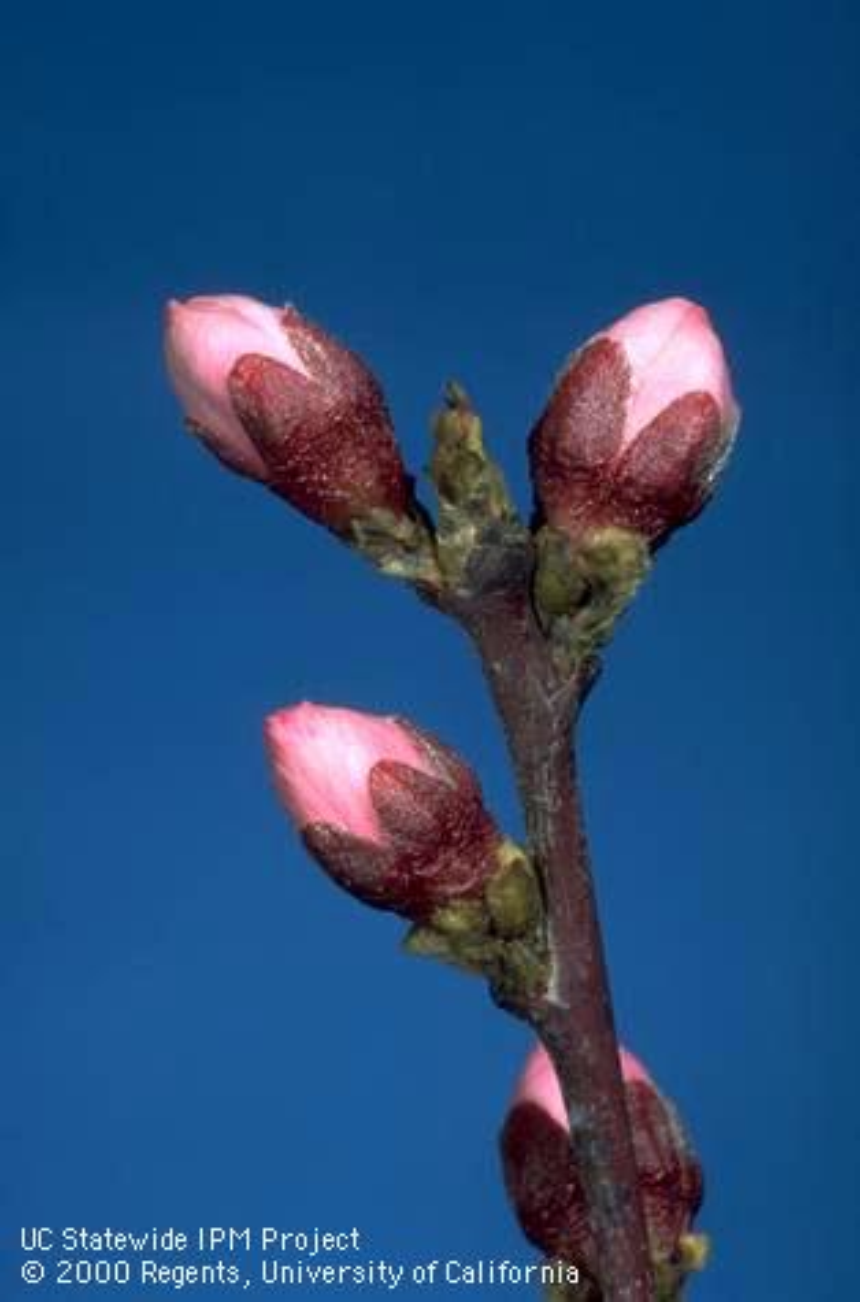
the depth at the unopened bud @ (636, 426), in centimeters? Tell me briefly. The camera is 12.3 cm from the unopened bud @ (636, 426).
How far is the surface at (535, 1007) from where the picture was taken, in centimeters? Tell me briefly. Close to 11.9 cm.
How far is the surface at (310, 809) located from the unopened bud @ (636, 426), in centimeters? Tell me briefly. Close to 2.1 cm.
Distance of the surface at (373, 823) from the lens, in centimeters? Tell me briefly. It's 12.2 cm away.
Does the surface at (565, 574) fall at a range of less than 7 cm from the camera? no
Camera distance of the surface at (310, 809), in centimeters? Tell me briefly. Somewhere near 12.2 cm.
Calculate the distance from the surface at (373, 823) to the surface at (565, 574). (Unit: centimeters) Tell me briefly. The distance is about 1.3 cm.
